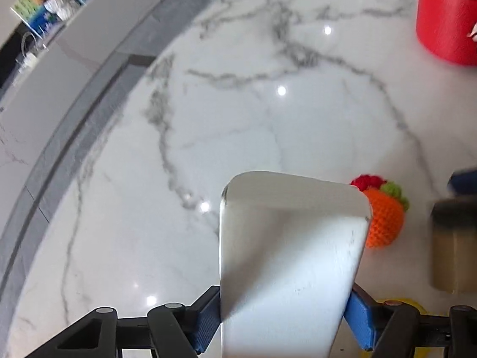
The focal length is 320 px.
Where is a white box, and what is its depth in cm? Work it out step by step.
Location: (288, 267)
Endpoints: (219, 273), (354, 276)
Apparent size = √((354 - 219)² + (276 - 273)²) = 135 px
Real size ≈ 5.0 cm
Depth = focal length · real size / apparent size = 320 · 5.0 / 135 = 11.9 cm
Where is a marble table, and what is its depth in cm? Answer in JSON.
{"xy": [242, 110], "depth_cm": 31.9}
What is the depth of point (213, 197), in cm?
29.3
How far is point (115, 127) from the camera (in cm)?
38.1
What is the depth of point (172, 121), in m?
0.346
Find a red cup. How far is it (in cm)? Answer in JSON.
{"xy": [462, 13], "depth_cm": 20.0}
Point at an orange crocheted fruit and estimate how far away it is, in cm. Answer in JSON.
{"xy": [385, 216], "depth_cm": 19.3}
